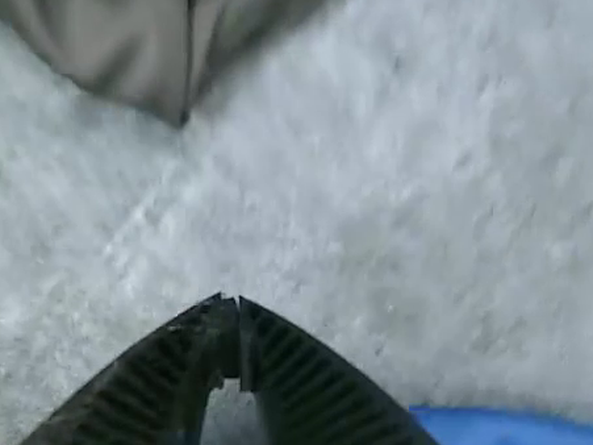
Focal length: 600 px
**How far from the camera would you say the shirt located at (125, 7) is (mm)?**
141 millimeters

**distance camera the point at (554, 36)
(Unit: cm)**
18 centimeters

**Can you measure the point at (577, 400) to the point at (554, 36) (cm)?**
14 centimeters

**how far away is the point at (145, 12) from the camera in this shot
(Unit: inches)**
6 inches

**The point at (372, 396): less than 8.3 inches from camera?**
yes

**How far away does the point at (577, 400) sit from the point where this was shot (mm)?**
229 millimeters

